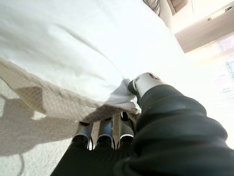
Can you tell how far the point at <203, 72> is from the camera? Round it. 196 cm.
